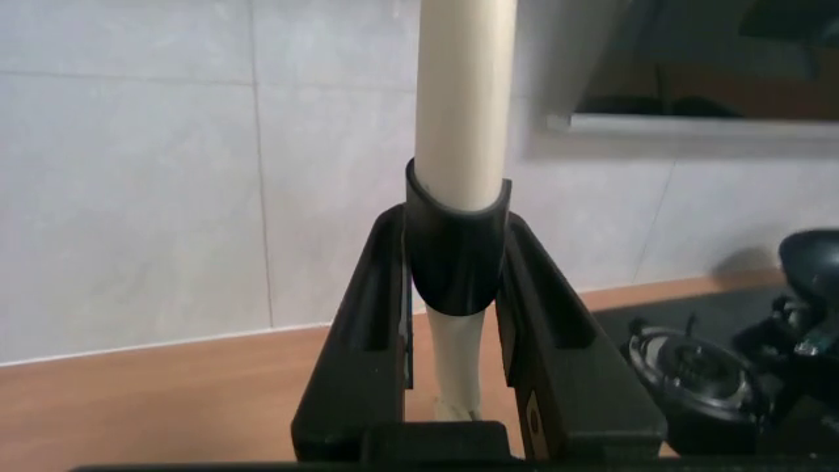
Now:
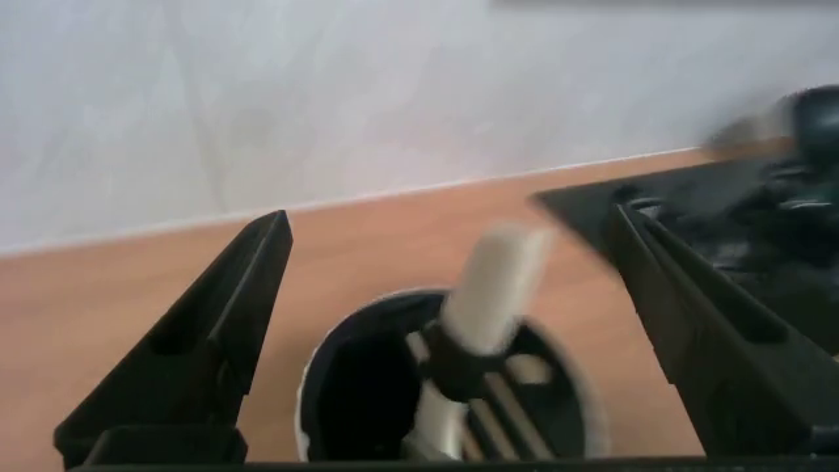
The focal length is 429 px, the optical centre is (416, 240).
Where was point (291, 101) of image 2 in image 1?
[338, 235]
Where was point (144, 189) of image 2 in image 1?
[202, 306]
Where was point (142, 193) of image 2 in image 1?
[199, 310]
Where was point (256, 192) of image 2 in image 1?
[297, 310]
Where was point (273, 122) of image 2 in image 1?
[320, 252]
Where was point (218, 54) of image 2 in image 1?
[282, 199]
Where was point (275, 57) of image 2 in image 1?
[329, 201]
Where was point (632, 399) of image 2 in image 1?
out of view
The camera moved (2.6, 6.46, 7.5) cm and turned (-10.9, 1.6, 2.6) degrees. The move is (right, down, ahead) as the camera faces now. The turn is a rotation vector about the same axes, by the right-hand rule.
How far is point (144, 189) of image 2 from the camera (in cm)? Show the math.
Match in image 1: (202, 306)
Lens distortion: small
Without the rotation = (202, 306) rotated by (10.9, -1.6, -2.6) degrees = (191, 234)
Disparity in x = 191 − 144 = 47 px
Pixels from centre = 191 − 416 = -225 px
Depth = (focal length × move right − pixels from centre × move ahead) / disparity = (429 × 2.6 − (-225) × 7.5) / 47 = (1115.4 − (-1687.5)) / 47 = 2802.9 / 47 = 59.6 cm
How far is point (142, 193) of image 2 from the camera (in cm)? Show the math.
Match in image 1: (199, 310)
Lens distortion: small
Without the rotation = (199, 310) rotated by (10.9, -1.6, -2.6) degrees = (189, 238)
Disparity in x = 189 − 142 = 47 px
Pixels from centre = 189 − 416 = -227 px
Depth = (focal length × move right − pixels from centre × move ahead) / disparity = (429 × 2.6 − (-227) × 7.5) / 47 = (1115.4 − (-1702.5)) / 47 = 2817.9 / 47 = 60.0 cm
